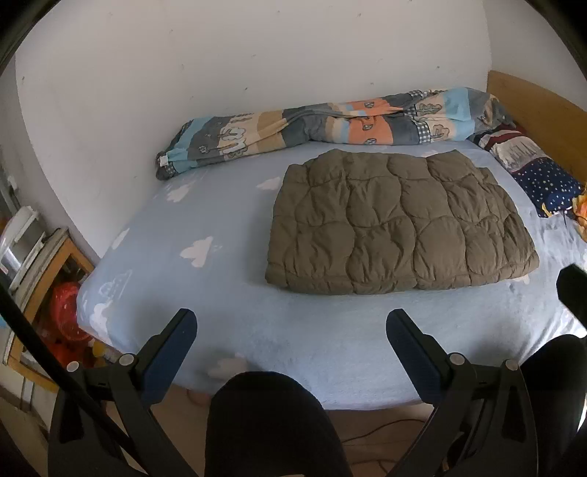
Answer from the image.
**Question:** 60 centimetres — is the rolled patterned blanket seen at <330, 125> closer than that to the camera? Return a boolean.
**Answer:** False

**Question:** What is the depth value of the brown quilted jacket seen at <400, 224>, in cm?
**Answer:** Roughly 32.7 centimetres

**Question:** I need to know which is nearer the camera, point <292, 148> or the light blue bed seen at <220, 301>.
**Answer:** The light blue bed seen at <220, 301>

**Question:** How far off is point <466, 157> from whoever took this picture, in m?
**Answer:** Roughly 0.366 metres

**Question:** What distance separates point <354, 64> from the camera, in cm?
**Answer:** Roughly 94.3 centimetres

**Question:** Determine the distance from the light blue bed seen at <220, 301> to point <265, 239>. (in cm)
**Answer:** Roughly 17.4 centimetres

